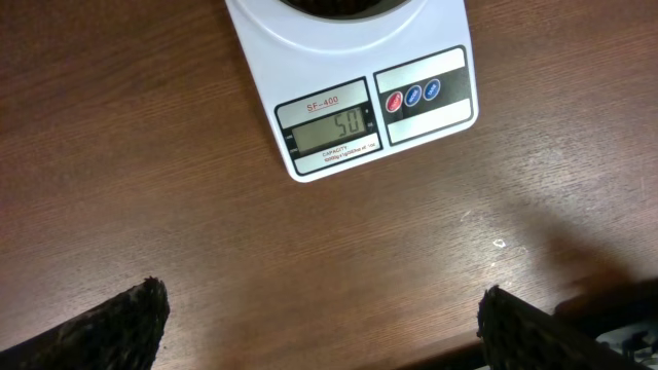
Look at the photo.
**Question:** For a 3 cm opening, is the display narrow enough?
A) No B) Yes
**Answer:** B

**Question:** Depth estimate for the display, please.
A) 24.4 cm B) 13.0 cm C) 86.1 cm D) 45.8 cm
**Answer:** A

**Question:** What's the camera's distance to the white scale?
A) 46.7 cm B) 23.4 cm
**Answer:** B

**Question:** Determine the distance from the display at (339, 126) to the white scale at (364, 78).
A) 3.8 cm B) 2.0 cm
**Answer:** A

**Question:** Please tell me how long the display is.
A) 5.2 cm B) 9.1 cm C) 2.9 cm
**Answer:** A

